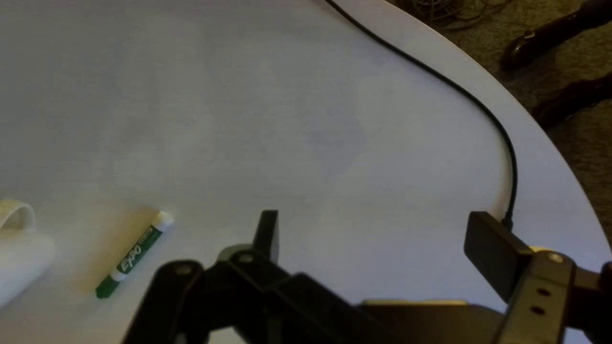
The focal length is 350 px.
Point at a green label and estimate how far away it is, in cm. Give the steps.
Location: (151, 233)
Edge pixels: (120, 271), (156, 228)
Span in the image = sqrt((156 - 120)**2 + (271 - 228)**2) = 56 px
Actual span ~ 6.4 cm
Distance from the camera = focal length * actual span / span in the image = 350 * 6.4 / 56 = 40.0 cm
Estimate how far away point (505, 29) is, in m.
1.27
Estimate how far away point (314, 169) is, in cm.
44.3
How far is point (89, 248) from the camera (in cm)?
41.6
